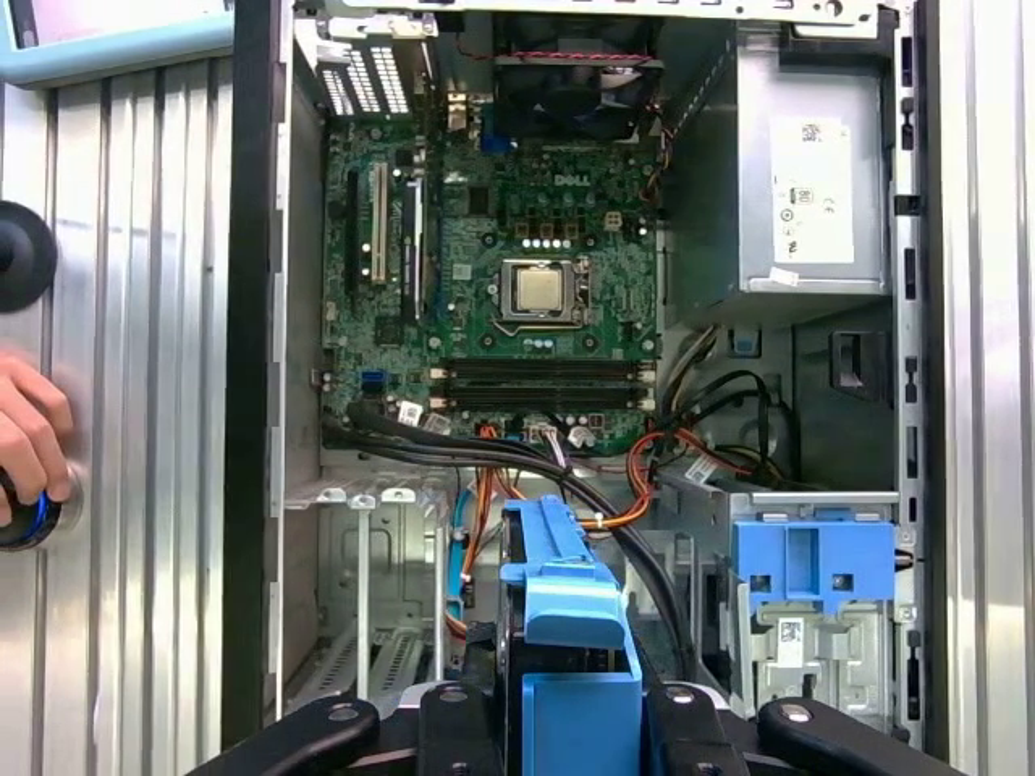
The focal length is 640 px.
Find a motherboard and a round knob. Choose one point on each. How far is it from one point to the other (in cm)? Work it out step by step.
Motherboard: at (490, 262), depth ≈ 47.1 cm
Round knob: at (26, 238), depth ≈ 46.8 cm
Difference in the image plane ≈ 34.4 cm
Depth difference = 47.1 - 46.8 = 0.3 cm
Straight-line distance = √(difference in the image plane² + depth difference²) = √(34.4² + 0.3²) = 34.4 cm
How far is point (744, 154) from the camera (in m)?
0.336
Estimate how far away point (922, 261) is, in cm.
32.6
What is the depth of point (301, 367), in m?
0.420
